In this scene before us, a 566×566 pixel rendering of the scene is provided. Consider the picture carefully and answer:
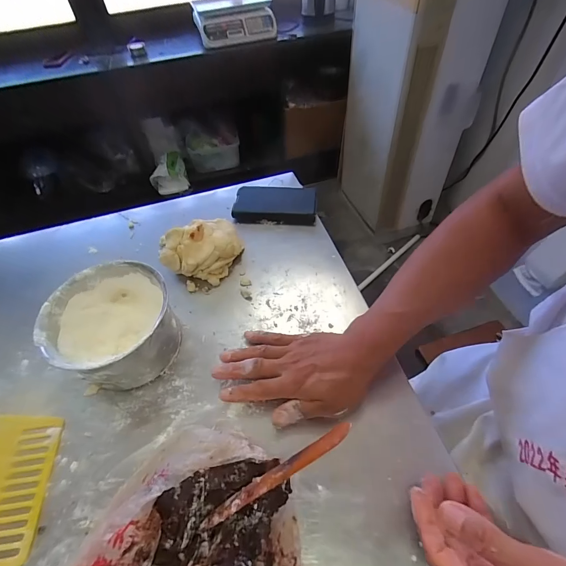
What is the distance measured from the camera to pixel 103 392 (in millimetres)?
428

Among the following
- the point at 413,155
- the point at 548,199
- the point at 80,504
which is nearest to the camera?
the point at 548,199

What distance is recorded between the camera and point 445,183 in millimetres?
1650

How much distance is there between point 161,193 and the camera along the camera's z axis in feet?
6.377

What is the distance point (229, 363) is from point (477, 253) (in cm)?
31.0

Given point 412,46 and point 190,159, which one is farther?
point 190,159

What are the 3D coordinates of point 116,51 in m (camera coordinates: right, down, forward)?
(-0.873, -1.207, 1.752)

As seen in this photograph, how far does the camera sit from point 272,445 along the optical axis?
15.00 inches

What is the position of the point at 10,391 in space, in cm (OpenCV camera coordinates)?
(-36.0, 14.4, 43.8)

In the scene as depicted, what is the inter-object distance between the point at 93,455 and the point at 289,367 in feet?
0.813

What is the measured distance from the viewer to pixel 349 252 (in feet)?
5.986

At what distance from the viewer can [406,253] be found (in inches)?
69.45

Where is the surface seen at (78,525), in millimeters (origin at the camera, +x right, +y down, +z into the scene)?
(-211, 250, 342)

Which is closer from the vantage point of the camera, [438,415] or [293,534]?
[293,534]

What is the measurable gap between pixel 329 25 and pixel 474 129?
91.3 centimetres

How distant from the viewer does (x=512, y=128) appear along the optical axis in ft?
4.121

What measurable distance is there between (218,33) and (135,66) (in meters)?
0.415

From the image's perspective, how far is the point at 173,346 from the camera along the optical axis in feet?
1.461

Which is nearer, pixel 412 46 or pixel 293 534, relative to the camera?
pixel 293 534

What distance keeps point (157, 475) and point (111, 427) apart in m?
0.122

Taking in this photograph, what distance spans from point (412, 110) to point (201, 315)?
1.345 metres

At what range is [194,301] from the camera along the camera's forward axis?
0.510 meters

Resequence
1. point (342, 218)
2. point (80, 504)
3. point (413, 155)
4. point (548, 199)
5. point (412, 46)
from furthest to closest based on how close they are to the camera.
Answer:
1. point (342, 218)
2. point (413, 155)
3. point (412, 46)
4. point (80, 504)
5. point (548, 199)
